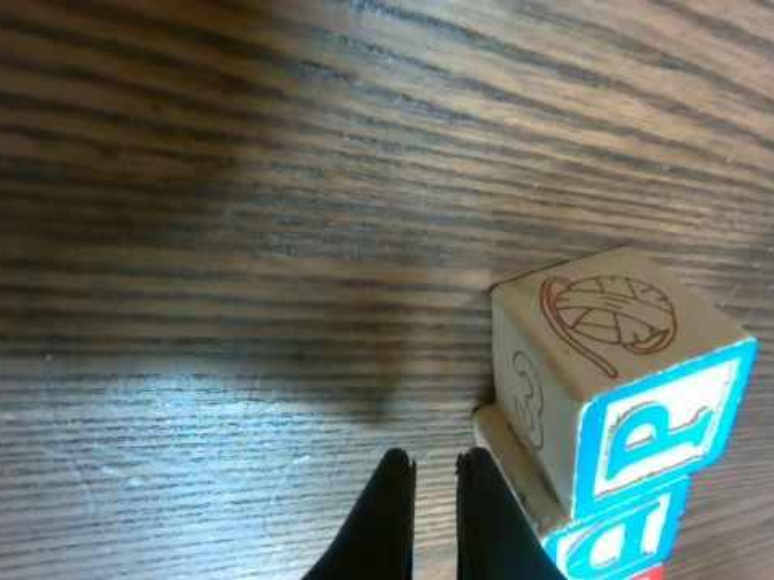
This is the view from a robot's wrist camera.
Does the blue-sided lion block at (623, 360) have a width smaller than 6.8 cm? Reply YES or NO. YES
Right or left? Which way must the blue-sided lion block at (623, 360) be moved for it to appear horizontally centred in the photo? left
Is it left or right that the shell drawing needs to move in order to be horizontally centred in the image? left
